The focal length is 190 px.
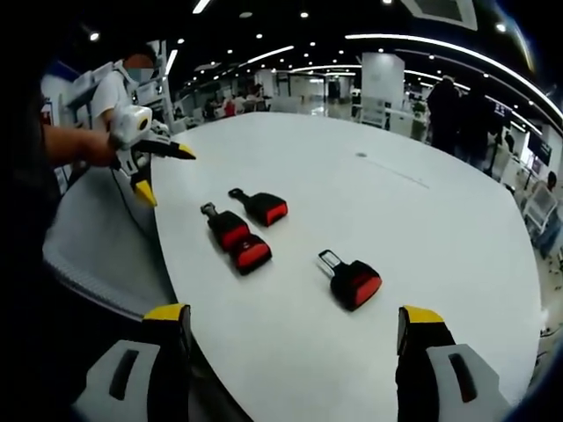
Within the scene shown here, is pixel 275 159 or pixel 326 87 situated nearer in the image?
pixel 275 159

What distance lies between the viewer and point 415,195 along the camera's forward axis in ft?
1.253

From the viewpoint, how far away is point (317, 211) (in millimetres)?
349

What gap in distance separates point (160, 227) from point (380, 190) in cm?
50.6

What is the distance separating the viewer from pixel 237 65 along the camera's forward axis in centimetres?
433.7

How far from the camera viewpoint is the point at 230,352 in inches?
6.35

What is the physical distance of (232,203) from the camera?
0.387 meters

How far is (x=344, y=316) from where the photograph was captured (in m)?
0.192

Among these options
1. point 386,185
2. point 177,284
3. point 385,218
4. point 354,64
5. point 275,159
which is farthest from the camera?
point 354,64

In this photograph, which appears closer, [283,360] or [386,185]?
[283,360]

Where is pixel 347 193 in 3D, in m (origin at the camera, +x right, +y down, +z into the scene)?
(0.132, -0.052, 0.394)

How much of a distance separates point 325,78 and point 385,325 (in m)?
6.024

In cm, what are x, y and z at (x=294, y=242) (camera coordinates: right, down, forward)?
(1.0, 3.9, 29.2)

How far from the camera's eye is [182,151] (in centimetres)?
31.2

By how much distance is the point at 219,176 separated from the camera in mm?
501

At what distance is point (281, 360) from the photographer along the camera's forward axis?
157mm

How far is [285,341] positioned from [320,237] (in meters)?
0.171

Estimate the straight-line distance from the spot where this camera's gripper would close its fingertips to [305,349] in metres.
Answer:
0.092

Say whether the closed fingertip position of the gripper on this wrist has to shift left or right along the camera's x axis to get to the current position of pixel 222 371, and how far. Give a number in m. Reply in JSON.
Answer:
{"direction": "left", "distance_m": 0.075}

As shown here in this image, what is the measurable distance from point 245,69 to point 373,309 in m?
6.644

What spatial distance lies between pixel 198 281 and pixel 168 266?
0.072 m

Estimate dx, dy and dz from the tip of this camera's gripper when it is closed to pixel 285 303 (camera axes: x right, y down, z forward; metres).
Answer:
(-0.007, 0.044, 0.086)

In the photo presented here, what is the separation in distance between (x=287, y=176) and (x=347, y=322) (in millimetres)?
370

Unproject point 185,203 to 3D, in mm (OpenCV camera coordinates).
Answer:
(-247, -34, 401)

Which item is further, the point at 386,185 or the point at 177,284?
the point at 386,185

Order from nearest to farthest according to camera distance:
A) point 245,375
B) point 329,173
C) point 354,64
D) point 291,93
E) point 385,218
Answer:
point 245,375 → point 385,218 → point 329,173 → point 354,64 → point 291,93

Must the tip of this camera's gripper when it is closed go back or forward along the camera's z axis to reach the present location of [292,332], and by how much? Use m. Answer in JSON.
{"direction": "forward", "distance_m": 0.057}
